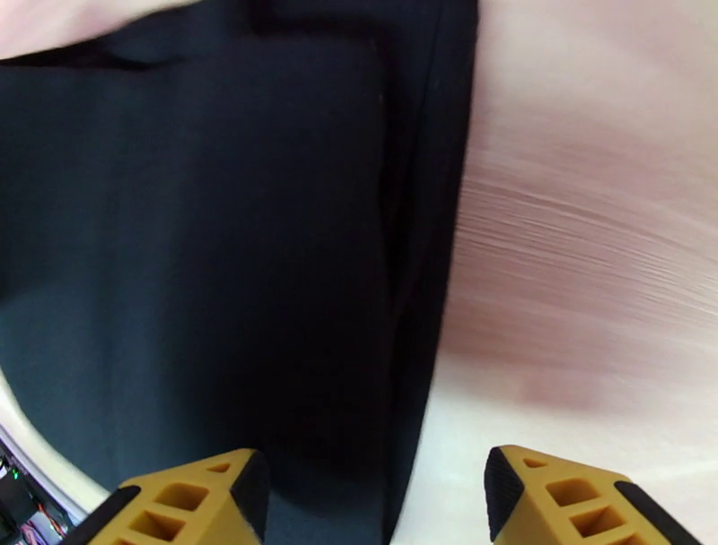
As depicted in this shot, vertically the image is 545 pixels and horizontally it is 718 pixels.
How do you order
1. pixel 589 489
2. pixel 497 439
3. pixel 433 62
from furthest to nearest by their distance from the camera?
pixel 497 439
pixel 433 62
pixel 589 489

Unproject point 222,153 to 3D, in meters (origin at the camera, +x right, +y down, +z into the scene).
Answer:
(-0.042, -0.036, 0.096)

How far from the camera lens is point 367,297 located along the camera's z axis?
0.102 m

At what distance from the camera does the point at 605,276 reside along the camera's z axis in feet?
0.298

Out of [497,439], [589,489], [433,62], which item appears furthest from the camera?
[497,439]

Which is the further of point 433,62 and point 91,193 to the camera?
point 91,193

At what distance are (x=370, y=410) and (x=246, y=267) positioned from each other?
55 millimetres

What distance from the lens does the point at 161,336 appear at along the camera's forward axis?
0.111 meters

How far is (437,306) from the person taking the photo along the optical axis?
10.1 cm

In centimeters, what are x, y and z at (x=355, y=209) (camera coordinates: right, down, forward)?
(-0.4, -1.8, 9.6)

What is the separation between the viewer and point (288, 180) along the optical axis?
96mm

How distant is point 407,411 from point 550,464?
49 mm

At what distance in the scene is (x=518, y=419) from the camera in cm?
10.6

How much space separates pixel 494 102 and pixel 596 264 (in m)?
0.052

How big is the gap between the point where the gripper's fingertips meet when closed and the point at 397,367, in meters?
0.030

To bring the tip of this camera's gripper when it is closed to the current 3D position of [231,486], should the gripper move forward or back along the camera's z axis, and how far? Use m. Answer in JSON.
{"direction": "back", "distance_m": 0.022}

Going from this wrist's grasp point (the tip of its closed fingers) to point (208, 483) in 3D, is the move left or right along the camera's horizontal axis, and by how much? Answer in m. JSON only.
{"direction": "left", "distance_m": 0.038}

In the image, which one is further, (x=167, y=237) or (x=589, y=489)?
(x=167, y=237)

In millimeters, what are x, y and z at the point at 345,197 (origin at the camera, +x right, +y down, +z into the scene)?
(-6, -21, 96)

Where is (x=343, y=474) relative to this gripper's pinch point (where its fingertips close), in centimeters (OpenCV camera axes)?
(-1.1, 1.6, 2.5)

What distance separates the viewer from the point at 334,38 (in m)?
0.086

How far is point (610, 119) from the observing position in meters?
0.080

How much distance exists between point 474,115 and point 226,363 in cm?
10.1

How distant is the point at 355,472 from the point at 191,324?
7.2 cm

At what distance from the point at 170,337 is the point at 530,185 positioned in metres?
0.117

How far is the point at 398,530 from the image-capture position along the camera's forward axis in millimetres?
126

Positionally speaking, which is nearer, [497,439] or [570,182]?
[570,182]
